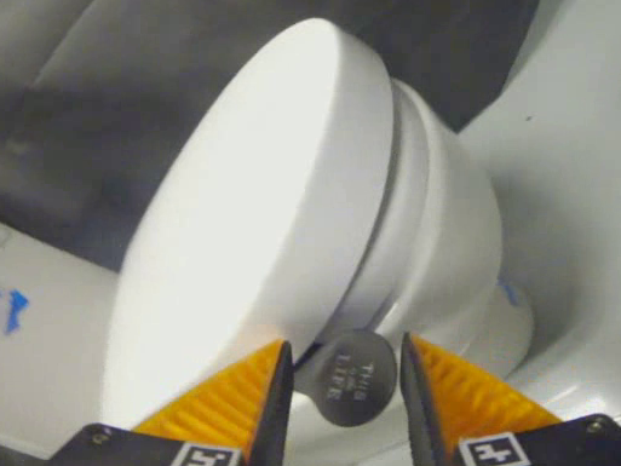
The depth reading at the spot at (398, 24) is 284 mm.
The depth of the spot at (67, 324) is 508 mm.
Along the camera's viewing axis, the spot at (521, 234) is 296 mm out.
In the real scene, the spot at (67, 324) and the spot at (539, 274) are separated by 608 mm, point to point.
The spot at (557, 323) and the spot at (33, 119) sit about 483 mm from each other.
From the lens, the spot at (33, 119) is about 294 mm away.
